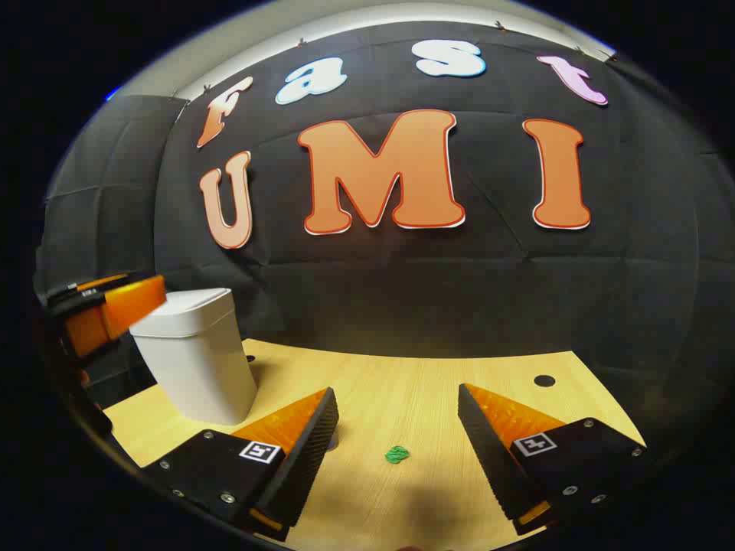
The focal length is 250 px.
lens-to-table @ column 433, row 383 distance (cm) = 52.0
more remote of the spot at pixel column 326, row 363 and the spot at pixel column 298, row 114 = spot at pixel column 326, row 363
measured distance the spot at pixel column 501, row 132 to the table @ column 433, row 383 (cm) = 67.5
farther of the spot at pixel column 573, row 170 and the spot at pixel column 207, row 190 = spot at pixel column 207, row 190
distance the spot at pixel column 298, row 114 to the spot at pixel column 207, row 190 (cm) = 39.6
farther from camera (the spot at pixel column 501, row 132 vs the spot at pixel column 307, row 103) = spot at pixel column 307, row 103
